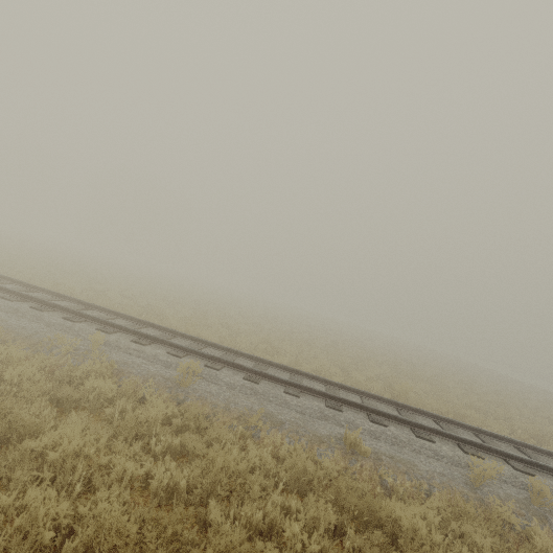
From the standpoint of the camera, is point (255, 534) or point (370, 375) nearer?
point (255, 534)

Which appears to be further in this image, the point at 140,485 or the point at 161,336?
the point at 161,336

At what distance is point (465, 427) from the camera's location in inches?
383

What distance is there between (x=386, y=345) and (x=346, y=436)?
31.0 m

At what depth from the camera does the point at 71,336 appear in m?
8.57

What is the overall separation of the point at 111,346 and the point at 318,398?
549 centimetres

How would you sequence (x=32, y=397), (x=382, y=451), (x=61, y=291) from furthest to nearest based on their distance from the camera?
1. (x=61, y=291)
2. (x=382, y=451)
3. (x=32, y=397)

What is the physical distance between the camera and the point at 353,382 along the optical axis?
42.4 feet

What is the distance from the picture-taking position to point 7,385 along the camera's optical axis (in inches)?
231

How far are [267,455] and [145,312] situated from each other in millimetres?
13519

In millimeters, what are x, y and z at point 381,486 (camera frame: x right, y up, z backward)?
(1899, -3829, -6267)

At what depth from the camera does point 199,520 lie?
4313 millimetres

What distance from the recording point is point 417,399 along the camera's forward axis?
13785 millimetres

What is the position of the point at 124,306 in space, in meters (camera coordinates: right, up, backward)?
(-7.11, -1.42, -15.59)

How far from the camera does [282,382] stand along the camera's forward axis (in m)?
8.92

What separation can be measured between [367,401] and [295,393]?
2508 millimetres

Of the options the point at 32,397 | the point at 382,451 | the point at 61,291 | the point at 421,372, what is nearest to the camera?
the point at 32,397

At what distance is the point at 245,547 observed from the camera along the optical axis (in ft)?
11.3

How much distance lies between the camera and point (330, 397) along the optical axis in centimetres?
874

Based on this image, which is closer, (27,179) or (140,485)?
(140,485)
